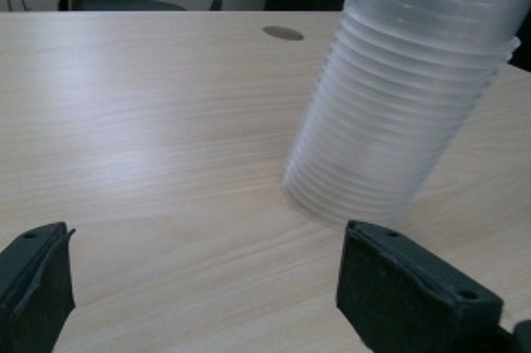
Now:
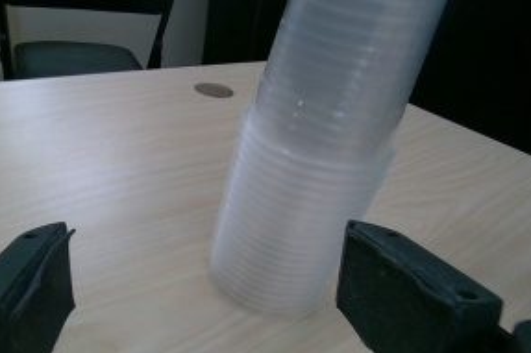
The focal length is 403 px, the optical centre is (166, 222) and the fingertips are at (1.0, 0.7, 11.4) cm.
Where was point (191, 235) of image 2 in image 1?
[264, 154]
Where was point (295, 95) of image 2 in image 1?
out of view
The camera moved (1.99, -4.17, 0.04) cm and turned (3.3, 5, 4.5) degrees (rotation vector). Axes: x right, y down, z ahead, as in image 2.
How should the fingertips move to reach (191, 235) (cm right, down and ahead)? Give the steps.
Match in image 1: (264, 154)
Lens distortion: small
With the camera's turn undone = (264, 154) rotated by (-3.3, -5, -4.5) degrees = (222, 173)
Parallax in y = 173 - 235 = -62 px
Pixels from centre = 173 - 222 = -49 px
Depth = (focal length · move down - pixels from centre · move ahead) / parallax = (403 · (-4.17) - (-49) · 0.04) / (-62) = (-1680.51 - (-1.96)) / (-62) = -1678.55 / (-62) = 27.1 cm
Right of the camera = (x - centre x) · depth / focal length = (191 - 166) · 27.1 / 403 = 1.7 cm
Down from the camera = (y - centre y) · depth / focal length = (235 - 222) · 27.1 / 403 = 0.9 cm
Offset = (right, down, depth) - fingertips = (1.7, 0.9, 27.1) - (1.0, 0.7, 11.4) = (0.7, 0.2, 15.7) cm
Between the fingers? no
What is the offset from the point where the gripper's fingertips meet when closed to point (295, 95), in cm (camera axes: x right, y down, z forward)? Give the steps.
Match in image 1: out of view, so can't triangulate
Estimated depth ≈ 15.8 cm
Right of the camera = (x - centre x) · depth / focal length = (295 - 166) · 15.8 / 403 = 5.1 cm
Down from the camera = (y - centre y) · depth / focal length = (95 - 222) · 15.8 / 403 = -5.0 cm
Offset = (right, down, depth) - fingertips = (5.1, -5.0, 15.8) - (1.0, 0.7, 11.4) = (4.1, -5.7, 4.4) cm
Between the fingers? no
